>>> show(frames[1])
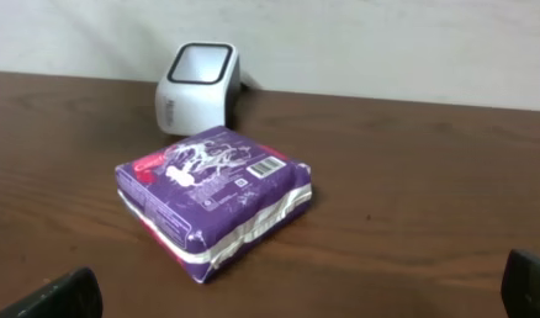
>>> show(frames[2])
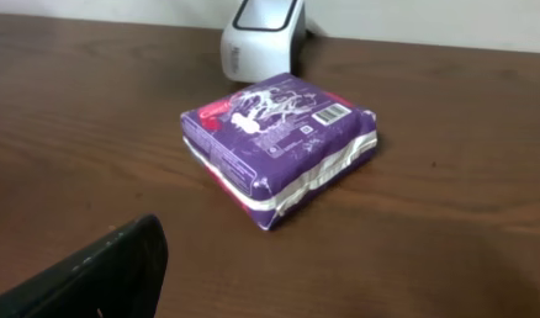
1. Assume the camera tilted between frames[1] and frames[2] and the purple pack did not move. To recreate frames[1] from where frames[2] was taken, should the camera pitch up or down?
up
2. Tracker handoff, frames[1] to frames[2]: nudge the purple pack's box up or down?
up
